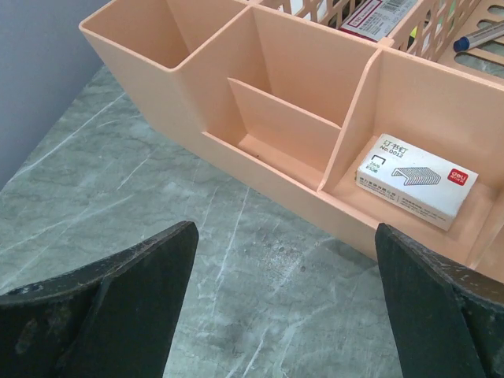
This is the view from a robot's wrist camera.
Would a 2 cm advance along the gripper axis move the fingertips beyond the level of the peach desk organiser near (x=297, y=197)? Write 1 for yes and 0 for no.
0
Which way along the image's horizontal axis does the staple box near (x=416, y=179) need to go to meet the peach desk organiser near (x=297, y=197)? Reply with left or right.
Left.
